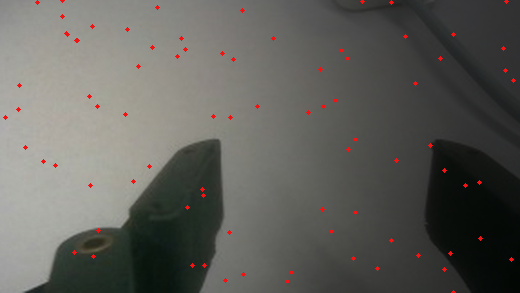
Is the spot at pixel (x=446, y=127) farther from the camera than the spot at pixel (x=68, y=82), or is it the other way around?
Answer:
the spot at pixel (x=68, y=82)
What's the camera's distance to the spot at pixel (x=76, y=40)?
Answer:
approx. 24.4 centimetres
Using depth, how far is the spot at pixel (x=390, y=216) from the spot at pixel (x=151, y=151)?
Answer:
approx. 10.9 centimetres
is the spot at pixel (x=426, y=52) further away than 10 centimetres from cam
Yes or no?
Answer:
yes
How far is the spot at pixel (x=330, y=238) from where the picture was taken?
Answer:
approx. 15.0 centimetres
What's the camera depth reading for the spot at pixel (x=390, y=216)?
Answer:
approx. 15.4 centimetres
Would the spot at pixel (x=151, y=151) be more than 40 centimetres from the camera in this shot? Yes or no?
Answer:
no
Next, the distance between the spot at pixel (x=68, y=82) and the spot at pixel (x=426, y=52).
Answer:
approx. 20.0 centimetres
